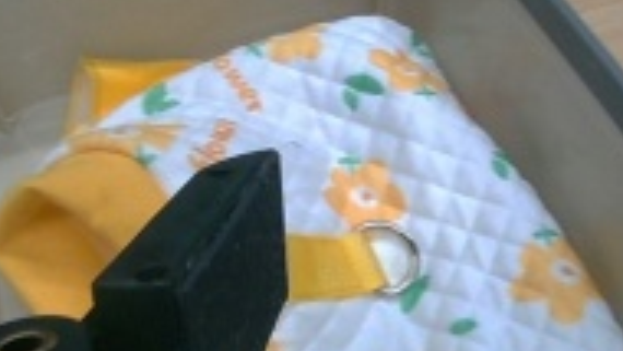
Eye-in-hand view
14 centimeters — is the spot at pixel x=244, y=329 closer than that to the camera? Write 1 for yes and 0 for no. 1
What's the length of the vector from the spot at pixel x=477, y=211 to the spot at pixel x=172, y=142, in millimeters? 94 millimeters
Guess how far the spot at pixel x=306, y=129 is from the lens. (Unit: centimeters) 24.5 centimeters
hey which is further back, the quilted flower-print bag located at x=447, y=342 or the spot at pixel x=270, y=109 The spot at pixel x=270, y=109
